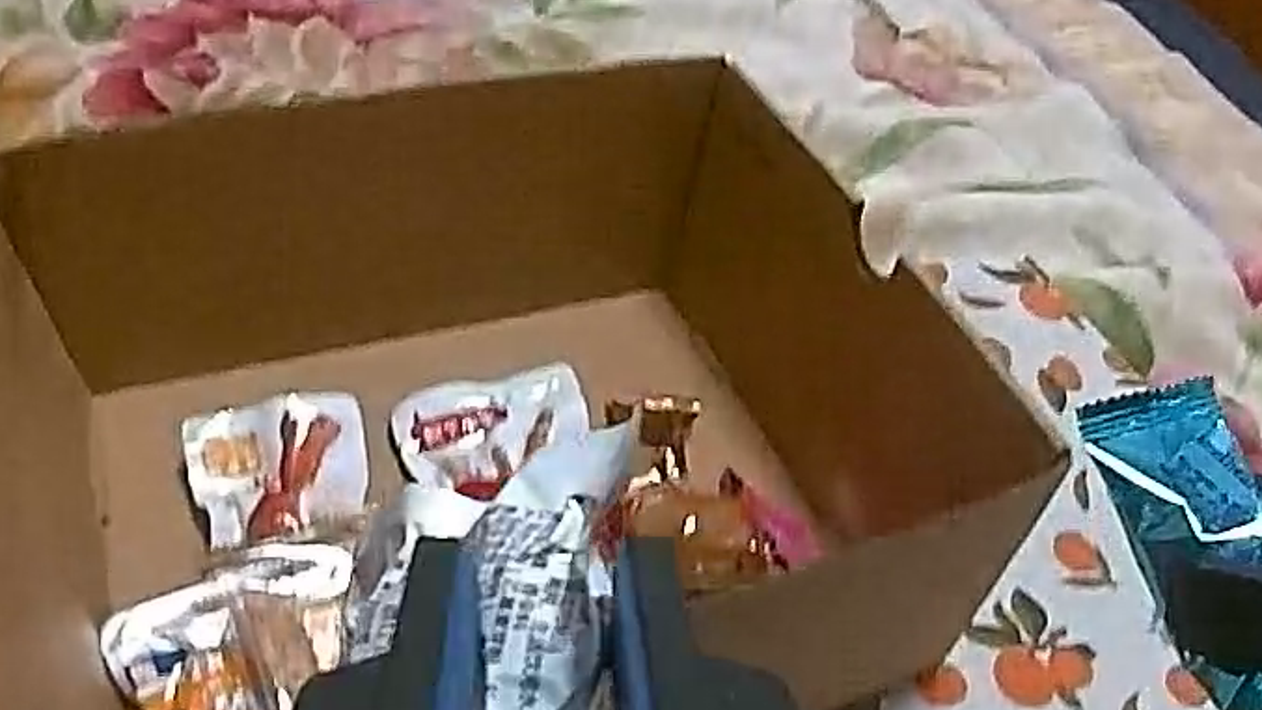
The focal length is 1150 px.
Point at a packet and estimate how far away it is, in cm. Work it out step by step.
Location: (274, 472)
Opposite edges: (188, 485), (364, 450)
Size in the image = √((364 − 188)² + (485 − 450)²) = 179 px
True size ≈ 6.9 cm
Distance from the camera = focal length × true size ÷ size in the image = 1150 × 6.9 ÷ 179 = 44.3 cm
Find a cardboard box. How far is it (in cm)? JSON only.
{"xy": [636, 228], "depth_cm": 51.4}
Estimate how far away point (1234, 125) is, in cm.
79.5
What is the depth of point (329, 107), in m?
0.422
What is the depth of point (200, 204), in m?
0.426
